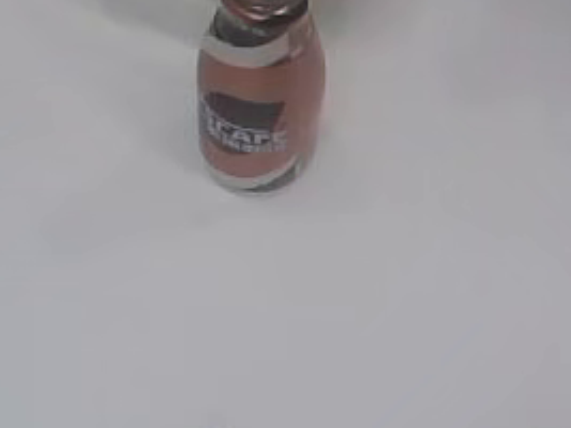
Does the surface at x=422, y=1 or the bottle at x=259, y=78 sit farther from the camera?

The surface at x=422, y=1 is the more distant one.

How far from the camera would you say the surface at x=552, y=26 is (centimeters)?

Roughly 57.6 centimeters from the viewpoint.

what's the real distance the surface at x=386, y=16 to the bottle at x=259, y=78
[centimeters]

I get 16.0 centimeters.

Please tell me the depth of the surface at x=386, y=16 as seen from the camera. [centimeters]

Maybe 57.3 centimeters.

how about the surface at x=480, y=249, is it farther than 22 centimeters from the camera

Yes.

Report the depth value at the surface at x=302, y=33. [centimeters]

42.5 centimeters.

